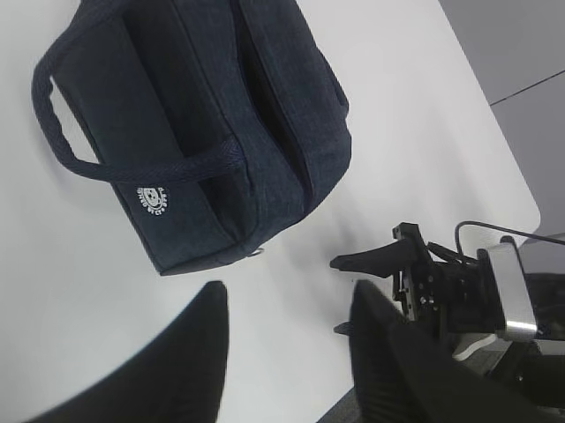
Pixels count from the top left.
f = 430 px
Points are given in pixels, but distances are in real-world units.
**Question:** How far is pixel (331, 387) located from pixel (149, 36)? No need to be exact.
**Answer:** 0.40 m.

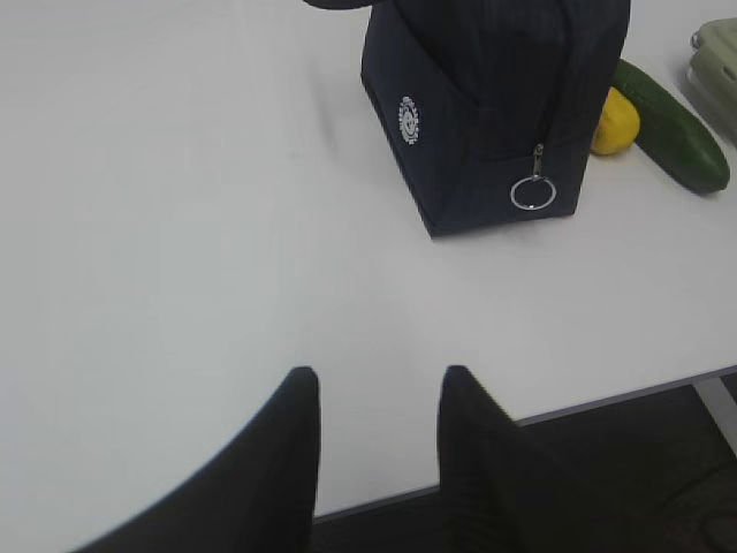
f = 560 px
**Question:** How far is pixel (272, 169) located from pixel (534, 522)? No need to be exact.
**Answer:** 0.33 m.

